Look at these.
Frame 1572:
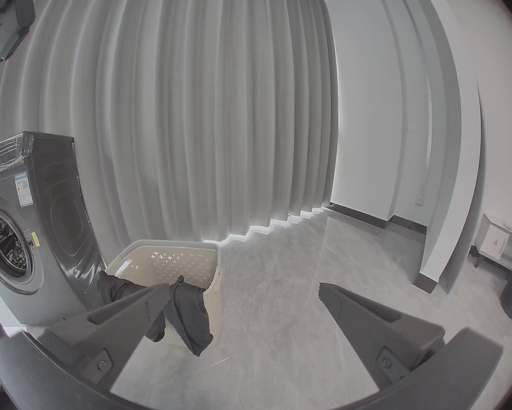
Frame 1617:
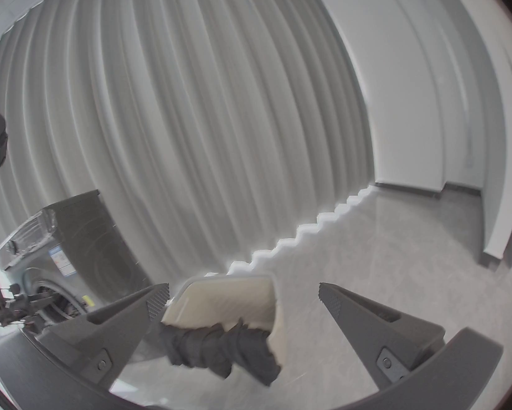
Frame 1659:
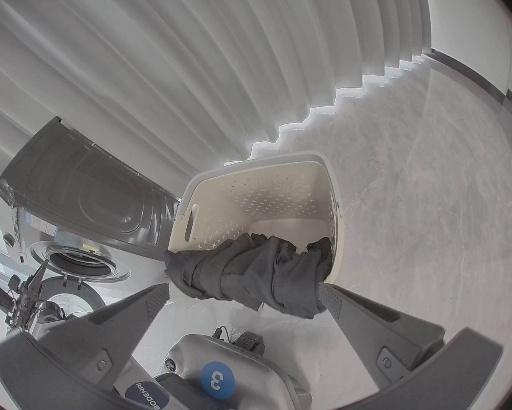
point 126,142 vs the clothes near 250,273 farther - Point 126,142.
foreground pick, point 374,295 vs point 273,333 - Point 374,295.
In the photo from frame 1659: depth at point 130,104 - 0.442 meters.
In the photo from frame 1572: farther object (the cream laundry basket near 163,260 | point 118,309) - The cream laundry basket near 163,260.
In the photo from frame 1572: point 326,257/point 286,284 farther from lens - Point 326,257.
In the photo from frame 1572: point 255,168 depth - 1.231 meters.
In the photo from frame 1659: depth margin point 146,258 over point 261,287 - 0.270 meters.
